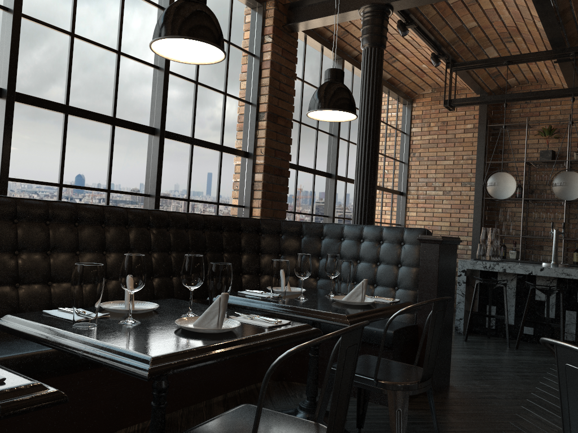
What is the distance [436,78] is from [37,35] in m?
6.22

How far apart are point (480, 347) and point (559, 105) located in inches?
174

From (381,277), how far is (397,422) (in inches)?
67.9

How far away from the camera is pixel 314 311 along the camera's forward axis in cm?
234

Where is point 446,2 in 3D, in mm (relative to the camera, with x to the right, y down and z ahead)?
(1669, -2274, 5314)

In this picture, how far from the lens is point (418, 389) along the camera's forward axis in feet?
7.63

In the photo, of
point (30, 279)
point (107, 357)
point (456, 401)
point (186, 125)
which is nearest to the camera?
point (107, 357)

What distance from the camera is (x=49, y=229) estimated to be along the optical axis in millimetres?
2868

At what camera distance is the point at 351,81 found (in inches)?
275

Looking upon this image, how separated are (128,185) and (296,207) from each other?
240 centimetres

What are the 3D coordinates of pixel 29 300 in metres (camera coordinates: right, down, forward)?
(-1.40, 0.46, 2.70)

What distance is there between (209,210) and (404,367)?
2.70 meters

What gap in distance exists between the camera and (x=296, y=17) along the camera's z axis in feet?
17.2

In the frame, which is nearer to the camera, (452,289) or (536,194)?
(452,289)

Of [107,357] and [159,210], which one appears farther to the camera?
[159,210]

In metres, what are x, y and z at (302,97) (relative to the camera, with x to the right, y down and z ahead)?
(0.16, -1.42, 5.96)

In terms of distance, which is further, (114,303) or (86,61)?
(86,61)

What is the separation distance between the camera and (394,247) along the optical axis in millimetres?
3903

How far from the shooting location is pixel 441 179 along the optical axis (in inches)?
325

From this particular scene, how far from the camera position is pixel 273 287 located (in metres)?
2.58

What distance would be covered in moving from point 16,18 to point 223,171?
220cm

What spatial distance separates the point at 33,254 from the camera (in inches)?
109

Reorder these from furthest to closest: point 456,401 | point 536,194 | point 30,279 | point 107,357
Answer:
point 536,194, point 456,401, point 30,279, point 107,357
